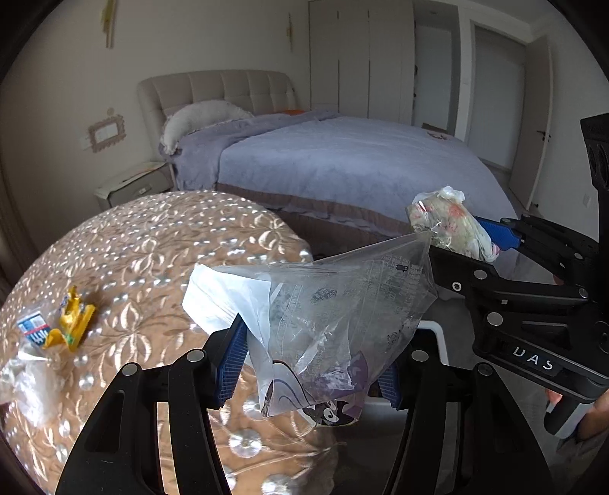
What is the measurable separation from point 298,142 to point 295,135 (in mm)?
180

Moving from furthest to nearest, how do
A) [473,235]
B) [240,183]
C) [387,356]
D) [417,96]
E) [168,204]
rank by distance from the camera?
[417,96]
[240,183]
[168,204]
[473,235]
[387,356]

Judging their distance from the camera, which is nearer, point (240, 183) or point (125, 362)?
point (125, 362)

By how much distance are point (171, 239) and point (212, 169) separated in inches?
35.00

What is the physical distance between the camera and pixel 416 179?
0.695m

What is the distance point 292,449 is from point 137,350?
0.588 ft

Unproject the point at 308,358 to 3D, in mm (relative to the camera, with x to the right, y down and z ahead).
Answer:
(1, 38, 80)

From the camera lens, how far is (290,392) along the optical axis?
0.081 metres

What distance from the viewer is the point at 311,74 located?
2.704m

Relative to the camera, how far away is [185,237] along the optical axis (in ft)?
1.108

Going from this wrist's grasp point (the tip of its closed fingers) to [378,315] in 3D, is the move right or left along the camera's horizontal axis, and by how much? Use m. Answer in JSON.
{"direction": "right", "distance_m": 0.028}

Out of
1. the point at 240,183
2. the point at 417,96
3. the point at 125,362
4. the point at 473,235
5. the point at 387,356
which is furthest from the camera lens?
the point at 417,96

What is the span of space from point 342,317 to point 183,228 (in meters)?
0.362

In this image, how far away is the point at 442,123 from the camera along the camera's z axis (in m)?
2.885

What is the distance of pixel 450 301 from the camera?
0.854 meters

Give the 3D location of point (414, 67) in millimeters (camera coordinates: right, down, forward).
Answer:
(1386, -2381, 2026)

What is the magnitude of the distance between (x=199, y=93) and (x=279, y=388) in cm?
200.8

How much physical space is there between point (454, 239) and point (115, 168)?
1.777m

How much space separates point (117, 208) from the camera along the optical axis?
464mm

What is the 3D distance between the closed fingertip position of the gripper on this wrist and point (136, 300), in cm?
23.6

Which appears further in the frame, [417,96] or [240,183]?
[417,96]

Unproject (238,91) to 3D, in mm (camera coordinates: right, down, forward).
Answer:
(-609, -1490, 1698)

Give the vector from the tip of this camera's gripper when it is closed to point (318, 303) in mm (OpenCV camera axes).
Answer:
(5, -17, -46)

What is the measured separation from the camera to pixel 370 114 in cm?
271.7

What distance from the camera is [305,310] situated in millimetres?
84

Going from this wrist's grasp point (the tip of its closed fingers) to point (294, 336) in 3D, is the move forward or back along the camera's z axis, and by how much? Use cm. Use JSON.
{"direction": "back", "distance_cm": 4.8}

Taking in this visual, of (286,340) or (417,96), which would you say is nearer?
(286,340)
